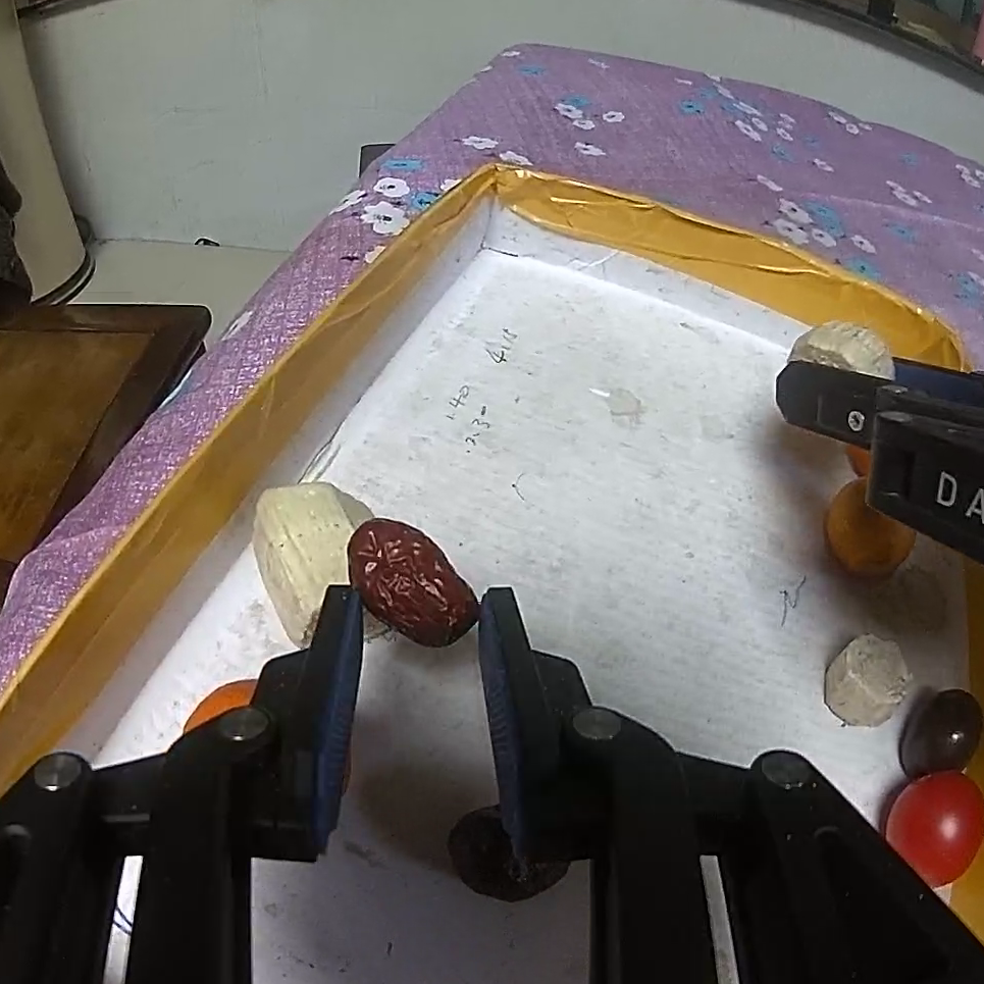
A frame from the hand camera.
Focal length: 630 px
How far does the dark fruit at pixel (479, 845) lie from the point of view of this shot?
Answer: Around 10.2cm.
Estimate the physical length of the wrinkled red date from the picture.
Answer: Around 2.9cm.
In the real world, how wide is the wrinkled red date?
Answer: Around 1.8cm.
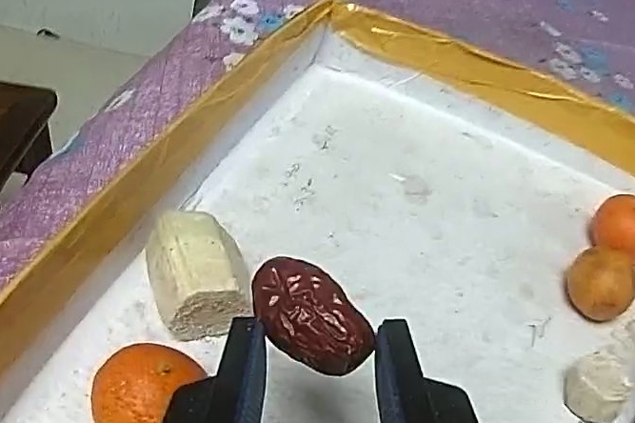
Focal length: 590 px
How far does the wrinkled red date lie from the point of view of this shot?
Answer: Around 11.6cm.
